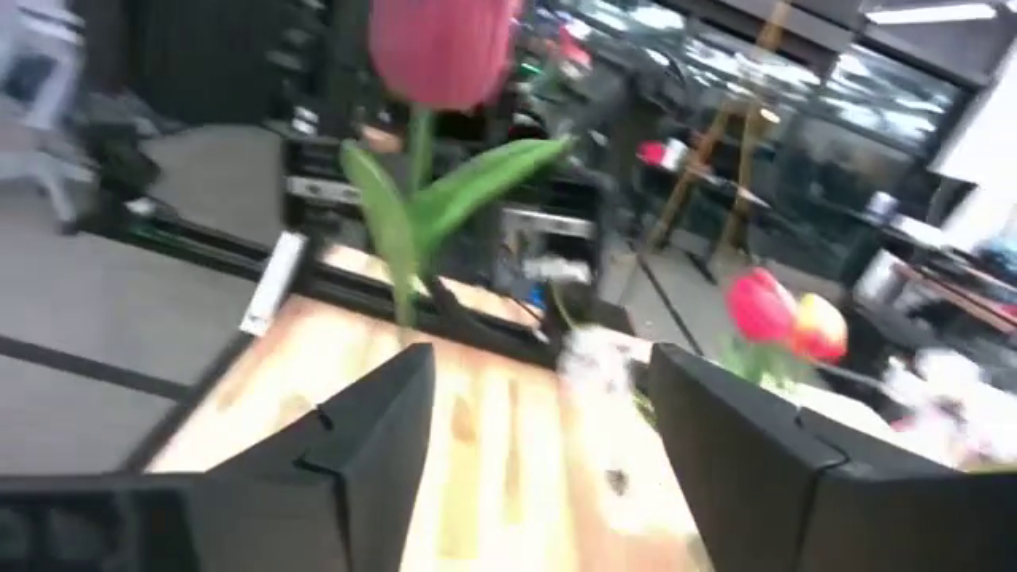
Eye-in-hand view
<question>Suppose the red-tinged bloom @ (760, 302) is rotated so it points at the green leaf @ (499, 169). Does it then point right or left in the camera's view?</question>
<answer>left</answer>
<question>In a horizontally flipped copy of this image, which side of the red-tinged bloom would the green leaf be on, left or right?</question>
<answer>right</answer>
<question>If the image is revealed gradually from the bottom up, which of the green leaf or the red-tinged bloom appears first?</question>
<answer>the red-tinged bloom</answer>
